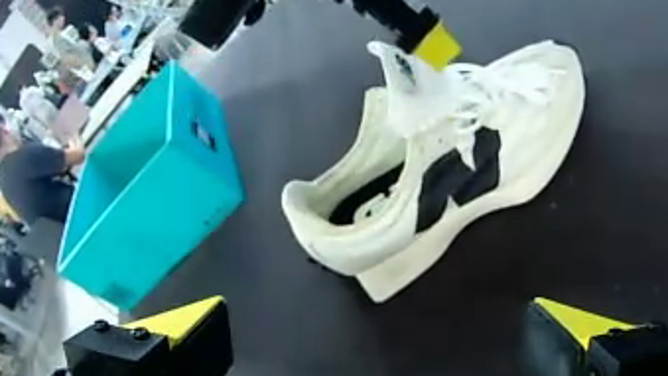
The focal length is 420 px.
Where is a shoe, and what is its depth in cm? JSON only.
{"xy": [460, 142], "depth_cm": 30.6}
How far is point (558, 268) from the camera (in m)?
0.283
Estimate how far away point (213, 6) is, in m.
0.197
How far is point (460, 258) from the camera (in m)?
0.334
